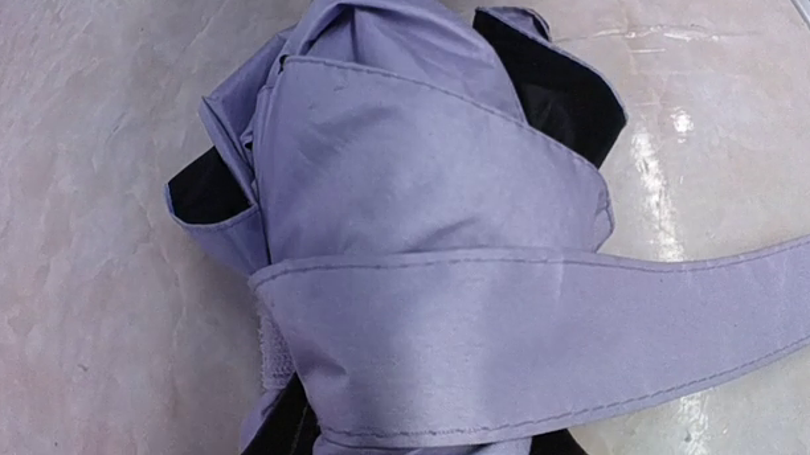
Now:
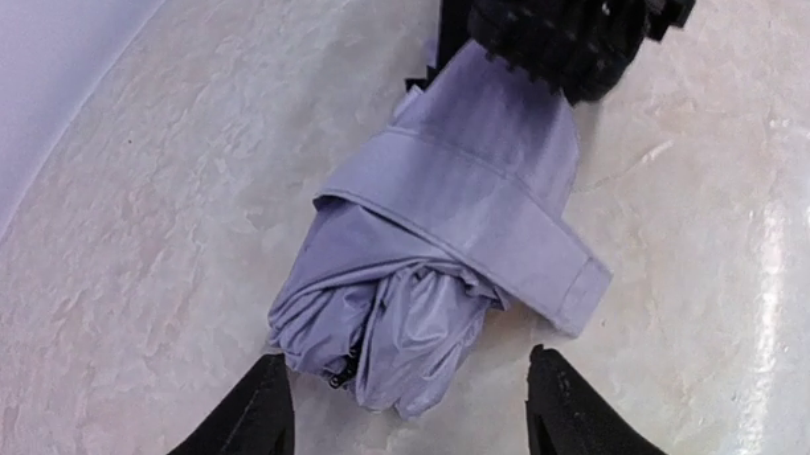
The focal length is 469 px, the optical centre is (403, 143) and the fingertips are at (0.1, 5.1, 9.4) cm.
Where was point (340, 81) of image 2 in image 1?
[78, 123]
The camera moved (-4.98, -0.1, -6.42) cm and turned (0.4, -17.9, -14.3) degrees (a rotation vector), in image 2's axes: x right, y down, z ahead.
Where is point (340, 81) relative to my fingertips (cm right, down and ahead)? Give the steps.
In image 1: (78, 123)
Lens distortion: too large to triangulate
Depth ~ 30.7 cm
Right of the camera = (x - centre x) * depth / focal length = (340 - 403) * 30.7 / 469 = -4.1 cm
Down from the camera = (y - centre y) * depth / focal length = (81 - 143) * 30.7 / 469 = -4.1 cm
From the fingertips = (right, down, depth) - fingertips = (-4.1, -4.1, 30.7) - (0.1, 5.1, 9.4) = (-4.2, -9.2, 21.3) cm
Would the fingertips close on that exact spot? no
